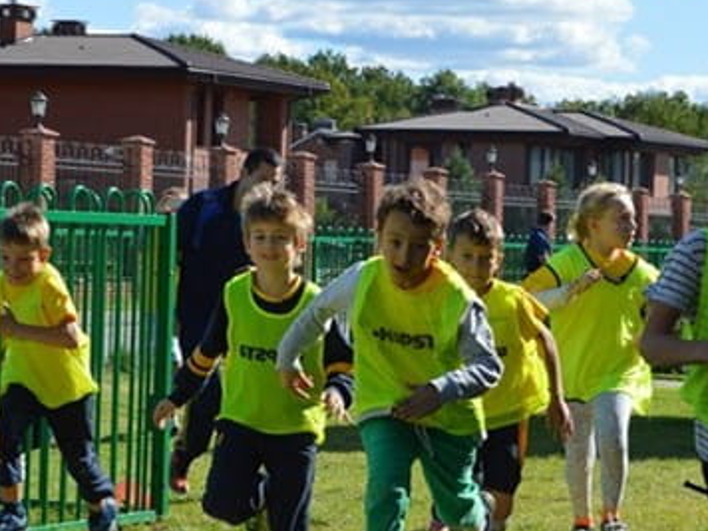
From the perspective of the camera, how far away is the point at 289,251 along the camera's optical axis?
8.29 meters

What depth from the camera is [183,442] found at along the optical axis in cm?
1115

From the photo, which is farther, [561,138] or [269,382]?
[561,138]

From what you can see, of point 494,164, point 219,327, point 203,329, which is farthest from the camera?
point 494,164

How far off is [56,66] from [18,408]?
160 ft

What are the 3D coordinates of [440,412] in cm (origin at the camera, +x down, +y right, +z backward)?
(50, 30, -777)

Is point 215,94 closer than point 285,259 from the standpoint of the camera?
No

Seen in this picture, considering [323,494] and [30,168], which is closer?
[323,494]

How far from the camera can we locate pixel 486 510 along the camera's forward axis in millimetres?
8659

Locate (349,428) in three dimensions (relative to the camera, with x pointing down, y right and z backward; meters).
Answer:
(1.24, -0.04, -17.21)

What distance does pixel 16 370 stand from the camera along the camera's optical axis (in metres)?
9.89

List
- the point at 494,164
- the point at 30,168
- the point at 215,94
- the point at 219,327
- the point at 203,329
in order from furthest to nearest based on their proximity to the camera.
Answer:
1. the point at 494,164
2. the point at 215,94
3. the point at 30,168
4. the point at 203,329
5. the point at 219,327

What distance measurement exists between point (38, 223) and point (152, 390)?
1891 millimetres

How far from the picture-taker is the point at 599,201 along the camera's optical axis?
10251 millimetres

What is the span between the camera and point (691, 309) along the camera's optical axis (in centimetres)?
642

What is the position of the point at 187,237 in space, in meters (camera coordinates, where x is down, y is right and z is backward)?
(-0.14, -0.82, -11.25)

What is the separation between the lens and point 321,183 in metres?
50.9

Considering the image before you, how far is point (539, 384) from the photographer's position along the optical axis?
953 cm

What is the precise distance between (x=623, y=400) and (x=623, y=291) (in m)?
0.53

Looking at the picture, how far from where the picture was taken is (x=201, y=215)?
37.0 ft

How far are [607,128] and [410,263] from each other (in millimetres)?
72568

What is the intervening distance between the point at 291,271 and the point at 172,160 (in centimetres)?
4032

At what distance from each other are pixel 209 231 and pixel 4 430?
1746 mm
